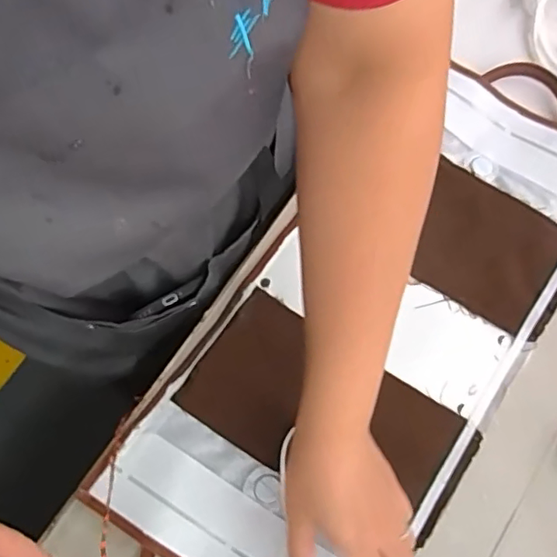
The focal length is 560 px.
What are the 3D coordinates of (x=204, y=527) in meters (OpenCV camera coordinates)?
(-0.055, 0.189, 0.401)

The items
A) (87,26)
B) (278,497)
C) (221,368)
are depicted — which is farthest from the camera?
(221,368)

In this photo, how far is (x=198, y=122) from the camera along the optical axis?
24.1 centimetres

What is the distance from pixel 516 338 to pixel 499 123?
0.742 ft

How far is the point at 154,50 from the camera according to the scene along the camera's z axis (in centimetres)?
19.2

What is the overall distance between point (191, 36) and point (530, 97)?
0.51 meters

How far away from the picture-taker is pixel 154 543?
393 millimetres

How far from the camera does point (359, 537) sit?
324 mm

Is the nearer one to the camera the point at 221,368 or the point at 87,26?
the point at 87,26

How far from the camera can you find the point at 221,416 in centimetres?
43.6

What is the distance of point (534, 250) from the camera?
0.52 m

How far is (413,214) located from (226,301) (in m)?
0.22

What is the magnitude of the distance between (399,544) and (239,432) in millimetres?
152

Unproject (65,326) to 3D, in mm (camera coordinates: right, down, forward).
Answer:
(-183, 45, 493)

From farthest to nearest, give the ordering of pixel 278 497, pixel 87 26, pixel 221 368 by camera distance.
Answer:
1. pixel 221 368
2. pixel 278 497
3. pixel 87 26

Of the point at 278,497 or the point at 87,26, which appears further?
the point at 278,497

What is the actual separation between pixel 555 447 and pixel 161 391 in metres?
0.33

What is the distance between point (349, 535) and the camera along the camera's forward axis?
323 millimetres

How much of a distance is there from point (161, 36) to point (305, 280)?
0.551ft

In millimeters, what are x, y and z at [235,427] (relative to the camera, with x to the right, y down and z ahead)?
(-33, 120, 432)

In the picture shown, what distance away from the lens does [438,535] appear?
0.40 meters

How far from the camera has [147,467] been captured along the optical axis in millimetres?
417

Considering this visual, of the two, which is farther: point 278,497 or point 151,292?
point 151,292
